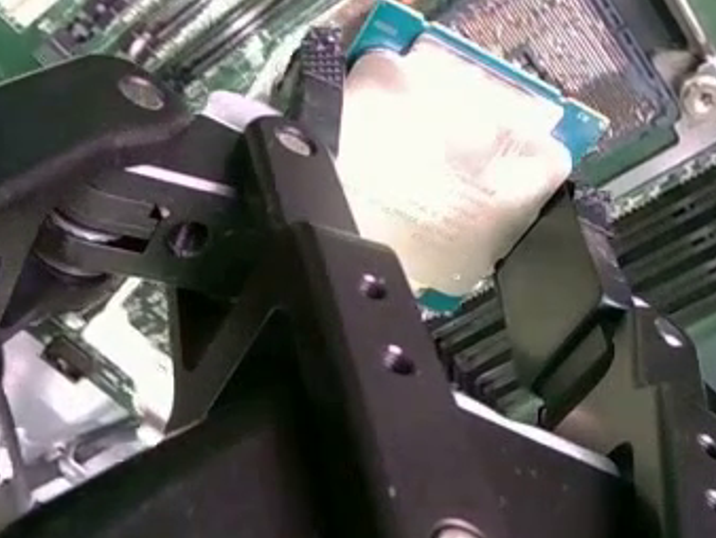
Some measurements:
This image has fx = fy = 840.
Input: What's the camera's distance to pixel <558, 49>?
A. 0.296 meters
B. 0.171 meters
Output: B
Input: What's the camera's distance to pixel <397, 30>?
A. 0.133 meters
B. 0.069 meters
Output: A
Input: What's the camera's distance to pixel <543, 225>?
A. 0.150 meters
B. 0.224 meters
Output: A
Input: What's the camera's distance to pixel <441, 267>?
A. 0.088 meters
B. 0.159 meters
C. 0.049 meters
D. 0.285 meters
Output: B
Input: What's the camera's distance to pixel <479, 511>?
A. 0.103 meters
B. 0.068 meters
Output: B
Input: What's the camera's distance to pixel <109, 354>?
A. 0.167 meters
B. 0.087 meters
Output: A
